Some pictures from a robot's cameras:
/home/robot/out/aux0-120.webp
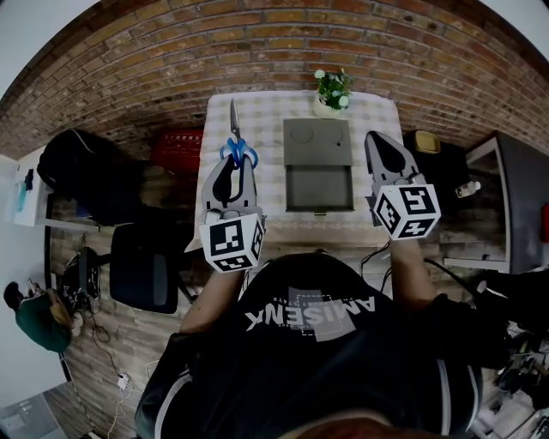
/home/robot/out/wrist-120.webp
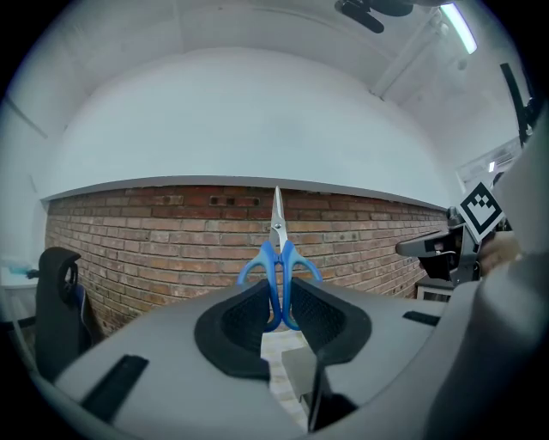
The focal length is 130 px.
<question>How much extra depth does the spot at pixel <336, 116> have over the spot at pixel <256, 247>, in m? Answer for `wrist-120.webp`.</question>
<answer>The spot at pixel <336, 116> is farther by 0.088 m.</answer>
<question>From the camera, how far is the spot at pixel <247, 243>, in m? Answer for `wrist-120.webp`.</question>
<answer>Around 0.562 m.</answer>
